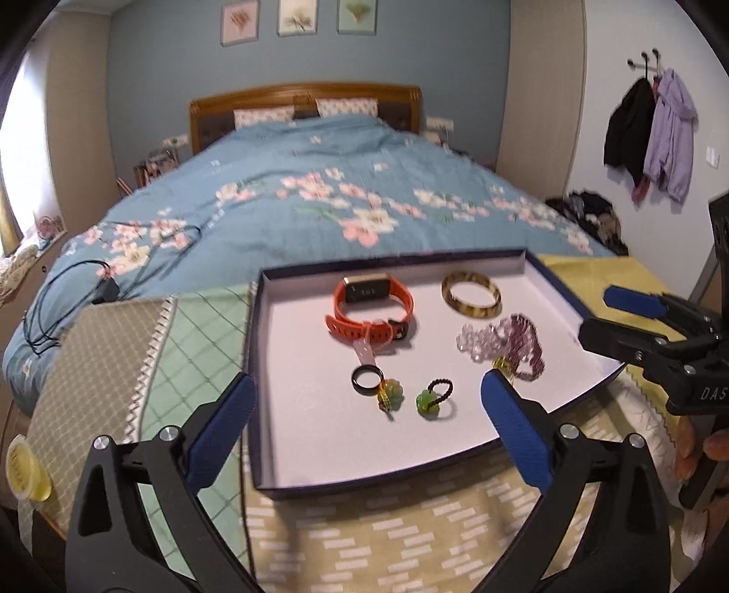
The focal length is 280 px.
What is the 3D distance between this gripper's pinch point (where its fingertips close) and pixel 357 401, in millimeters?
57

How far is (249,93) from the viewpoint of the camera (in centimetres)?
156.3

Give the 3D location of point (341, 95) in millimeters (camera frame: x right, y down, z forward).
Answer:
(-197, -1464, 1694)

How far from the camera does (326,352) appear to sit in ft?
0.676

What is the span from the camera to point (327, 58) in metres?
1.552

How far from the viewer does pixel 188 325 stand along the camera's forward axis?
217 millimetres

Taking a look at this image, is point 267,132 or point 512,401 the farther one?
point 267,132

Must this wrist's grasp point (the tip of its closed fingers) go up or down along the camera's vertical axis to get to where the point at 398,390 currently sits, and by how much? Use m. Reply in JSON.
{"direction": "down", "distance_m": 0.027}

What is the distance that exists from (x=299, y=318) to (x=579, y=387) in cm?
25.1

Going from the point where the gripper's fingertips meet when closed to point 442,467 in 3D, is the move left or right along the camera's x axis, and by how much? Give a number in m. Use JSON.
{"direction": "right", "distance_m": 0.041}

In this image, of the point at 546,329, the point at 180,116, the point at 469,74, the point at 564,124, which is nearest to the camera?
the point at 546,329

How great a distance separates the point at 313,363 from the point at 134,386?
0.508 feet

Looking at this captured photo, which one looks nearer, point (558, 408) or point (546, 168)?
point (558, 408)

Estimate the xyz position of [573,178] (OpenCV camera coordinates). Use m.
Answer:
(1.448, -0.809, 1.453)

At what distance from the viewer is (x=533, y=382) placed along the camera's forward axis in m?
0.185

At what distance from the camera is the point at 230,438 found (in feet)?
0.264

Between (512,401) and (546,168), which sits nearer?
(512,401)

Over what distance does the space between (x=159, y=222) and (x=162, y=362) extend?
708 mm

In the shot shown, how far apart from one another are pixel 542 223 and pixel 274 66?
6.917 ft

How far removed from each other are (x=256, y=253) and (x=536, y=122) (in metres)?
2.362

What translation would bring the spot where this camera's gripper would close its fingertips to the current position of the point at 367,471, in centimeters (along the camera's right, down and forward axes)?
(0.0, 6.6, 0.6)

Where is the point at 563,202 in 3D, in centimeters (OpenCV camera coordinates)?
(121.5, -56.8, 136.6)

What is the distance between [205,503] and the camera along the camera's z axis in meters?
0.106

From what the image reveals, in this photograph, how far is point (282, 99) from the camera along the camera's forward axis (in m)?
1.637

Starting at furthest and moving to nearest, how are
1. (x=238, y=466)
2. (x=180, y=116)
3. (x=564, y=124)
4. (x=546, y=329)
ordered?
(x=180, y=116) → (x=564, y=124) → (x=546, y=329) → (x=238, y=466)

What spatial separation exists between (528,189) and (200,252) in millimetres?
2381

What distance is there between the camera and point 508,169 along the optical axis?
2.165 meters
